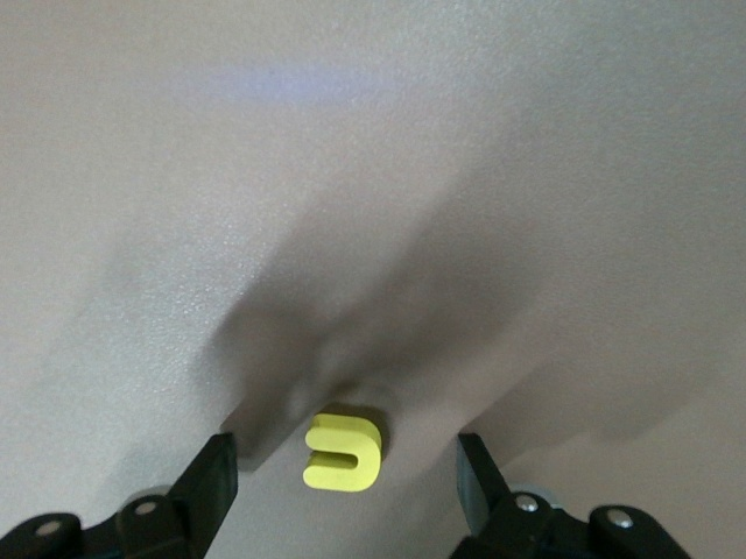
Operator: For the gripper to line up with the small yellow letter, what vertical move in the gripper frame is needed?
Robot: up by 13mm
